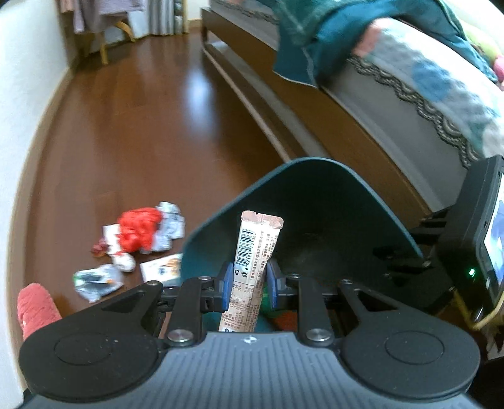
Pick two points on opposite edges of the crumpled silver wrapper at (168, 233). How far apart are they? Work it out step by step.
True size: about 10.7 cm
Endpoints: (166, 251), (172, 203)
Apparent size = sqrt((172 - 166)^2 + (251 - 203)^2) = 48 px
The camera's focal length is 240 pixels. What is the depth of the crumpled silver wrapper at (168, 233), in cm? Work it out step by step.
Depth = focal length * true size / apparent size = 240 * 10.7 / 48 = 53.5 cm
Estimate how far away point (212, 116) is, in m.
0.752
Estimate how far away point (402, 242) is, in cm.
20.8
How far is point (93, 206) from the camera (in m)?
0.530
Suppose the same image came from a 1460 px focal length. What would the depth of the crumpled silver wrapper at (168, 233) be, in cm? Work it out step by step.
Depth = focal length * true size / apparent size = 1460 * 10.7 / 48 = 325.5 cm
